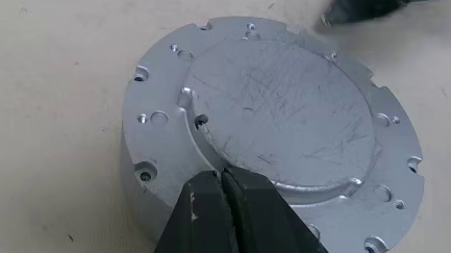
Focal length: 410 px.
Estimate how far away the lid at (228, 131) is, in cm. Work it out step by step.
Actual size ≈ 8.9 cm
Edges: (123, 113), (419, 166)
Apparent size = √((419 - 123)² + (166 - 113)²) = 301 px
Depth = focal length × actual size / apparent size = 410 × 8.9 / 301 = 12.1 cm
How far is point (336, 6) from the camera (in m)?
0.182
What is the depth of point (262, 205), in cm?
7.7
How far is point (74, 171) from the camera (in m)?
0.143
